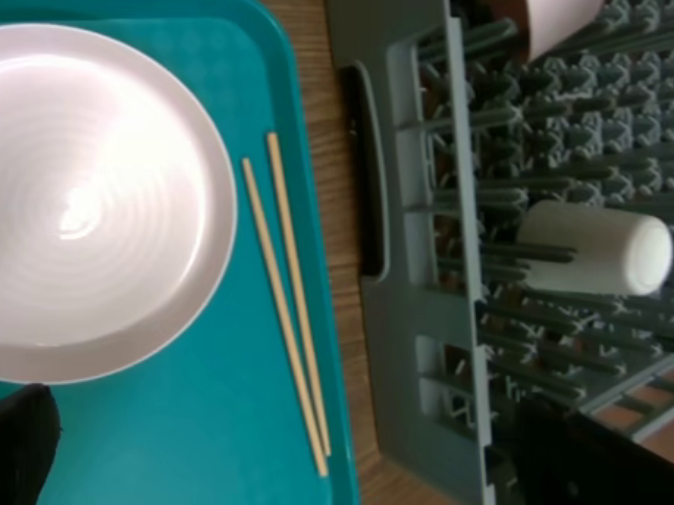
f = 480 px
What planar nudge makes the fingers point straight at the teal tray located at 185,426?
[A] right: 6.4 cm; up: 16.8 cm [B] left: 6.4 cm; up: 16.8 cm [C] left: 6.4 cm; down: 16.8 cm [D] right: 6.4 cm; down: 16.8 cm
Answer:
C
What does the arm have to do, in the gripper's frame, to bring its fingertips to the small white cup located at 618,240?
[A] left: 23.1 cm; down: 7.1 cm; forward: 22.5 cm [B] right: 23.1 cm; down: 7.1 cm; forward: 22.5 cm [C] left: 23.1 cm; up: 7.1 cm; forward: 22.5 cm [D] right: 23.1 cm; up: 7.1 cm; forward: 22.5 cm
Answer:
B
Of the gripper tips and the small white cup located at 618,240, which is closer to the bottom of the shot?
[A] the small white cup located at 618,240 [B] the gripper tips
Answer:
B
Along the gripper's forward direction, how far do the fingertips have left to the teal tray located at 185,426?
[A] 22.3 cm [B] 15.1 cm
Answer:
B
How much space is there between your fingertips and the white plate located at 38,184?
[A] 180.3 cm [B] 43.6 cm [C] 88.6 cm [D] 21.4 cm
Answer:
D
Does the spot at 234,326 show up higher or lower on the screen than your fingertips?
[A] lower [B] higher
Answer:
B
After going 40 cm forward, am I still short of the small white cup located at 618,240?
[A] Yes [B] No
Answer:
B
